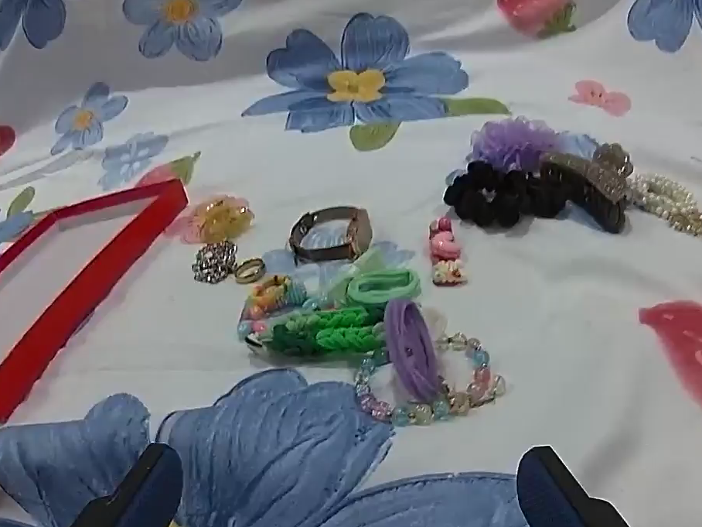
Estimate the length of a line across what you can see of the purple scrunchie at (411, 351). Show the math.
Real size ~ 5.1 cm
Opposite edges: (396, 298), (424, 401)
Size in the image = sqrt((424 - 396)**2 + (401 - 298)**2) = 107 px
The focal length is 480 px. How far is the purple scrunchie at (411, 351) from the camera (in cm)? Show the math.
Distance from the camera = focal length * real size / size in the image = 480 * 5.1 / 107 = 22.9 cm
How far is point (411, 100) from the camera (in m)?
0.52
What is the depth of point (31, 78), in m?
0.60
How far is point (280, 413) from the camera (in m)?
0.20
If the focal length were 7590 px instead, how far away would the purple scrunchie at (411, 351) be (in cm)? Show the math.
Distance from the camera = focal length * real size / size in the image = 7590 * 5.1 / 107 = 361.8 cm
